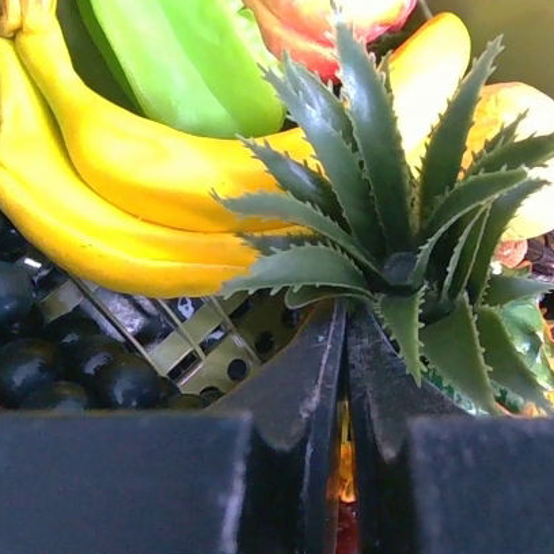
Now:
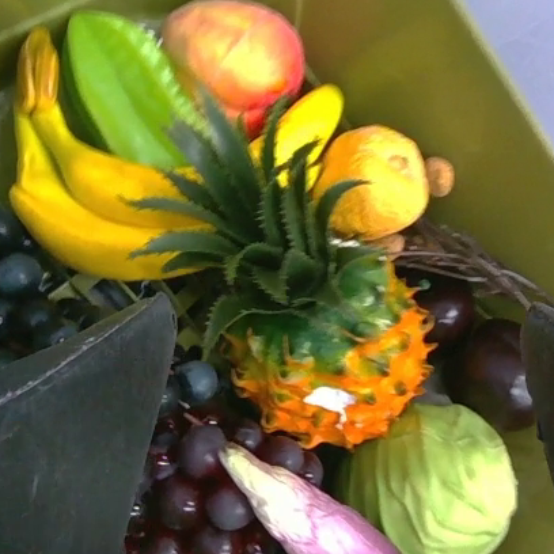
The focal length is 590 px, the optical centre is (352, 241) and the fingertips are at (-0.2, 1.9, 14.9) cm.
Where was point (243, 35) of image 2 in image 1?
out of view
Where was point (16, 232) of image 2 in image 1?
out of view
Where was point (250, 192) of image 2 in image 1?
[388, 191]
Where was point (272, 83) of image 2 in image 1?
[384, 9]
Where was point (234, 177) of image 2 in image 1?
[368, 167]
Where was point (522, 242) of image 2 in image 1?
out of view
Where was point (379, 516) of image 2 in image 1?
out of view
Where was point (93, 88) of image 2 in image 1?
out of view
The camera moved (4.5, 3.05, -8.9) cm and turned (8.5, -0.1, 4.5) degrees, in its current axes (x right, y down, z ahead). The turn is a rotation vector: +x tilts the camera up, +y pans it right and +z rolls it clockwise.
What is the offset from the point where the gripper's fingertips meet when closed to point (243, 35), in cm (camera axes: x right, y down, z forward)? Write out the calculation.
Match in image 1: out of view, so can't triangulate
Depth: about 28.5 cm
Right of the camera = (x - centre x) * depth / focal length = (243 - 352) * 28.5 / 590 = -5.3 cm
Down from the camera = (y - centre y) * depth / focal length = (35 - 241) * 28.5 / 590 = -10.0 cm
From the fingertips = (right, down, depth) - fingertips = (-5.3, -10.0, 28.5) - (-0.2, 1.9, 14.9) = (-5.1, -11.9, 13.6) cm
Between the fingers? no
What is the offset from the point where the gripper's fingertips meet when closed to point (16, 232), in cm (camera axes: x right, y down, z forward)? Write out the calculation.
Match in image 1: out of view, so can't triangulate
Depth: about 24.6 cm
Right of the camera = (x - centre x) * depth / focal length = (16 - 352) * 24.6 / 590 = -14.0 cm
Down from the camera = (y - centre y) * depth / focal length = (232 - 241) * 24.6 / 590 = -0.4 cm
From the fingertips = (right, down, depth) - fingertips = (-14.0, -0.4, 24.6) - (-0.2, 1.9, 14.9) = (-13.8, -2.3, 9.7) cm
Between the fingers? no
